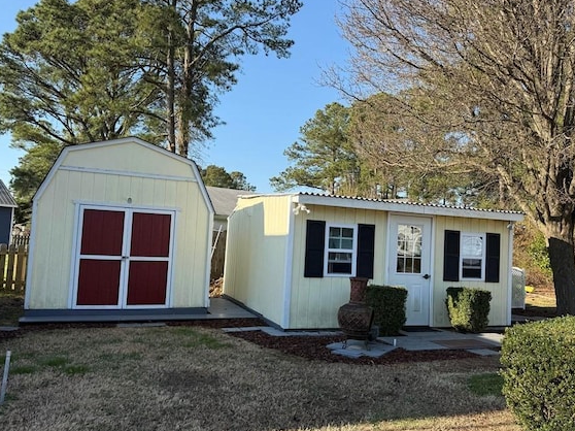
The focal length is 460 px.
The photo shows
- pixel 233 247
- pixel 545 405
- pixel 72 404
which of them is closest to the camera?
pixel 545 405

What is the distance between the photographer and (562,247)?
853cm

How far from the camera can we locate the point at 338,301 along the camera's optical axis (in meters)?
8.47

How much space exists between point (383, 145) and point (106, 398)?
723 cm

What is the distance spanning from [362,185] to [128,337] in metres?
18.4

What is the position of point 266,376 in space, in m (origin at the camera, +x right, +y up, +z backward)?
(-0.23, -1.80, -5.15)

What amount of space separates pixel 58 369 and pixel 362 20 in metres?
7.31

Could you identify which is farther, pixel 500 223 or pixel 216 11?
pixel 216 11

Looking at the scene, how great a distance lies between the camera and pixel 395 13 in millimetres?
8042

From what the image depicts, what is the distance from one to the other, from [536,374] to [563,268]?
6.42 metres

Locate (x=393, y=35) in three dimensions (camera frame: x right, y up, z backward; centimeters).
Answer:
(190, 323, -821)

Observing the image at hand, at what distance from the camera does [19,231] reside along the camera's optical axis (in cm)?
2843

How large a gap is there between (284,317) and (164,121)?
1161 centimetres

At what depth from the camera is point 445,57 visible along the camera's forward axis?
813cm

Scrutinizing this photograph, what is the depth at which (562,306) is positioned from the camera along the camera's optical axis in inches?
340

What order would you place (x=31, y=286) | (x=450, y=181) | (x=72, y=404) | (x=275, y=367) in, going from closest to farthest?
(x=72, y=404), (x=275, y=367), (x=31, y=286), (x=450, y=181)

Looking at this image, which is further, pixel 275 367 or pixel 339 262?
pixel 339 262

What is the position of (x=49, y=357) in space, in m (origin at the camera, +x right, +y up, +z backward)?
(-2.86, -1.71, -5.64)

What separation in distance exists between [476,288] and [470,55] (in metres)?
4.44

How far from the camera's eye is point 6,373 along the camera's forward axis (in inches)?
159

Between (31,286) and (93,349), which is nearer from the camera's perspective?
(93,349)

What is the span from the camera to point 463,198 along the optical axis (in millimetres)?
16769

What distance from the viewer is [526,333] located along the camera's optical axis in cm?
339
